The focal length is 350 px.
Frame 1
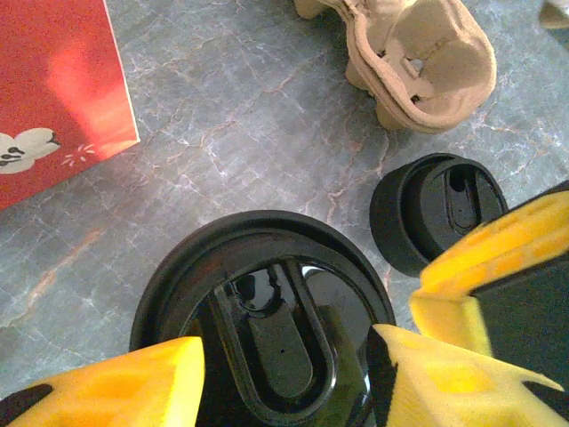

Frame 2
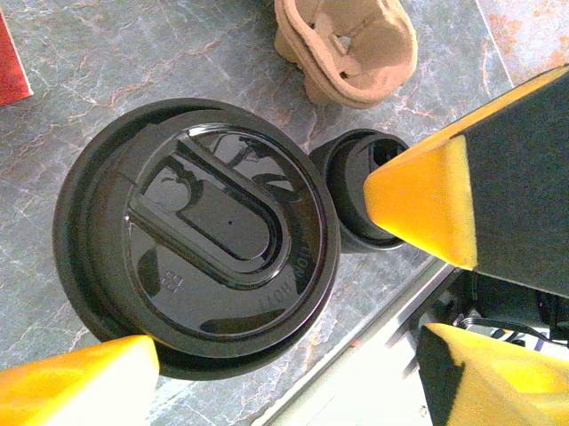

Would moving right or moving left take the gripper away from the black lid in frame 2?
right

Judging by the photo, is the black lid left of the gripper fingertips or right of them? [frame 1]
right

